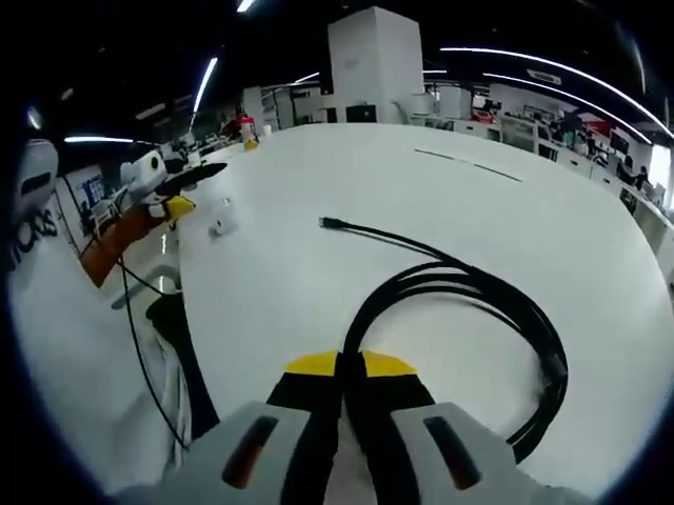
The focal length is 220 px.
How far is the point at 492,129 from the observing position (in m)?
1.71

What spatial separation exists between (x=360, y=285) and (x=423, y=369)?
0.08 m

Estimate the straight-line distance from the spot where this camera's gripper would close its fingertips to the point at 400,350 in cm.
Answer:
2.1

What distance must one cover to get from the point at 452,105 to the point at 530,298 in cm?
267.4

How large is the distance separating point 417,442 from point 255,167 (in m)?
0.67

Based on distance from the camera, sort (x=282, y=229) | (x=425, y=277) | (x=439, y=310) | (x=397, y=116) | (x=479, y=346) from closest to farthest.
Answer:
(x=479, y=346) < (x=439, y=310) < (x=425, y=277) < (x=282, y=229) < (x=397, y=116)

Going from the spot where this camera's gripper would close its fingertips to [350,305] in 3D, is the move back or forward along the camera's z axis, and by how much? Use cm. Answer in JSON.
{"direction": "forward", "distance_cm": 3.3}

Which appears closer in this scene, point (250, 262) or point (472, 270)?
point (472, 270)

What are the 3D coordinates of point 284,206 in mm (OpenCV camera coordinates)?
(-95, -73, 310)

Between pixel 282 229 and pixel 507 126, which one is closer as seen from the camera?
pixel 282 229

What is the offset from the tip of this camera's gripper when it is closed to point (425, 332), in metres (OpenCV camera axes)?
(0.039, -0.005, 0.008)

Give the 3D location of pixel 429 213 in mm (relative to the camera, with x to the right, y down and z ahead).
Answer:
(98, -54, 260)

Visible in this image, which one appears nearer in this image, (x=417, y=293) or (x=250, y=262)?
(x=417, y=293)

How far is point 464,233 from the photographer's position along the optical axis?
22.0 centimetres

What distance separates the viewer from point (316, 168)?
0.46 m

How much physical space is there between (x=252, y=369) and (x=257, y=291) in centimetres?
7.4

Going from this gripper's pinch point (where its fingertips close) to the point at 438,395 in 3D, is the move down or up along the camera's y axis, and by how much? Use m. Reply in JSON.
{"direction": "down", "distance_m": 0.023}

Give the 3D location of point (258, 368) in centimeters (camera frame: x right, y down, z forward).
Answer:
(-5.9, 7.3, 12.3)

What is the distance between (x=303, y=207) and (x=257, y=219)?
6.8 cm

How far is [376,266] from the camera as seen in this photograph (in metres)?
0.19

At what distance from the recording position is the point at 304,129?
1.35 meters

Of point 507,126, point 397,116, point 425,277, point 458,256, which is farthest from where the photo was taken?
point 397,116

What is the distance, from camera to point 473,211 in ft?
0.84

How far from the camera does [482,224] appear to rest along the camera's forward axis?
23.1 centimetres

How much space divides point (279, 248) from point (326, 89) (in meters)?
4.13

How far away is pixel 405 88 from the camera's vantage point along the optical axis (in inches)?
102.55

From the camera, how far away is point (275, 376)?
4.69 inches
